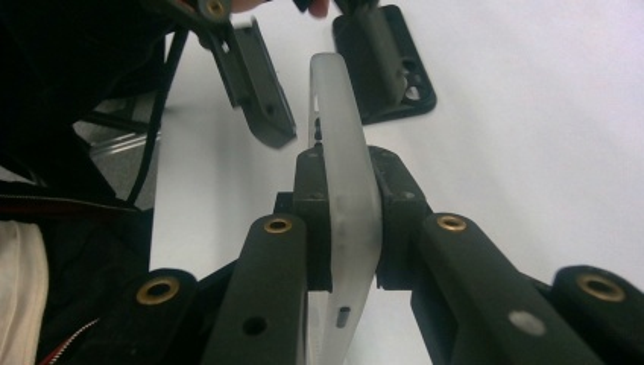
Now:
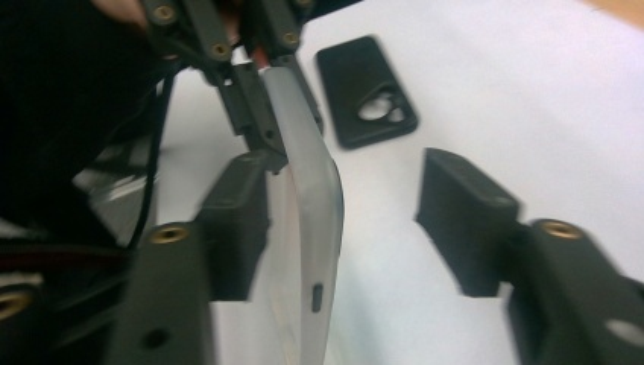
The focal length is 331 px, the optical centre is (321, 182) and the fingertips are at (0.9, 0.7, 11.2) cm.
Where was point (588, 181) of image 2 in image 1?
[607, 181]
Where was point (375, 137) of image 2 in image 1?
[388, 115]
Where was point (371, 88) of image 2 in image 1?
[390, 62]
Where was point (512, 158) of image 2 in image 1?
[530, 151]
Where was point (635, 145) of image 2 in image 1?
out of view
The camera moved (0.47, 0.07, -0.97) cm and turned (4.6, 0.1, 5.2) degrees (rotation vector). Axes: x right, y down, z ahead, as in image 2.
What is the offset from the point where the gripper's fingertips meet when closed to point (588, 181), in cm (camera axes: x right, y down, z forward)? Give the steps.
Same point in image 1: (607, 181)
Lens distortion: small
With the camera's turn undone = (607, 181) rotated by (-4.6, -0.1, -5.2) degrees = (606, 182)
Disparity in x = 606 − 588 = 18 px
Pixels from centre = 606 − 321 = 285 px
Depth = (focal length × move right − pixels from centre × move ahead) ÷ disparity = (331 × 0.47 − 285 × (-0.97)) ÷ 18 = (155.57 − (-276.45)) ÷ 18 = 432.02 ÷ 18 = 24.0 cm
Right of the camera ≈ 19.6 cm
Down from the camera ≈ 0.0 cm
Offset = (right, down, depth) − fingertips = (19.6, 0.0, 24.0) − (0.9, 0.7, 11.2) = (18.7, -0.7, 12.8) cm
Between the fingers? no
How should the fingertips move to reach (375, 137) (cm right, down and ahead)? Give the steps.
Same point in image 1: (388, 115)
Lens distortion: small
With the camera's turn undone = (388, 115) rotated by (-4.6, -0.1, -5.2) degrees = (381, 137)
Disparity in x = 381 − 375 = 6 px, too small to triangulate
Depth by eye ≈ 30.1 cm
Right of the camera = (x − centre x) × depth ÷ focal length = (375 − 321) × 30.1 ÷ 331 = 4.9 cm
Down from the camera = (y − centre y) × depth ÷ focal length = (137 − 182) × 30.1 ÷ 331 = -4.1 cm
Offset = (right, down, depth) − fingertips = (4.9, -4.1, 30.1) − (0.9, 0.7, 11.2) = (4.0, -4.8, 18.9) cm
Between the fingers? no
